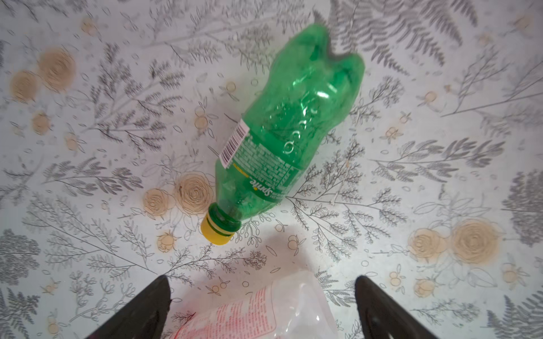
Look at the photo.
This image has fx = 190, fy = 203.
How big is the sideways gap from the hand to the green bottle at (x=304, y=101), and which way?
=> right 1.0 in
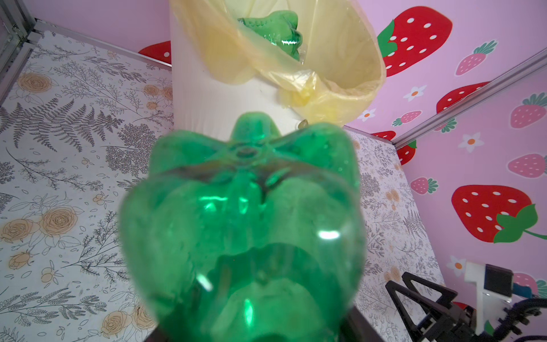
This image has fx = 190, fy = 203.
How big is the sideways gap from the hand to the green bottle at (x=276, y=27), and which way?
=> right 0.7 in
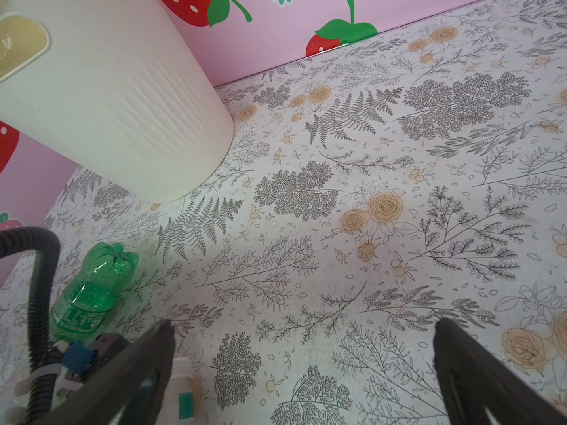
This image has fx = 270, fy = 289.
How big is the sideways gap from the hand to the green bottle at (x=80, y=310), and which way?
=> left 11.0 in
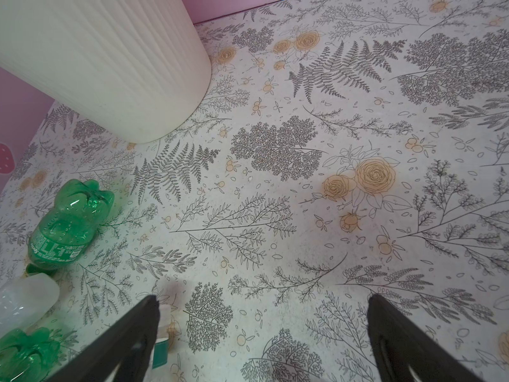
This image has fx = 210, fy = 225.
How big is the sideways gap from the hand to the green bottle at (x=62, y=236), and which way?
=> left 10.2 in
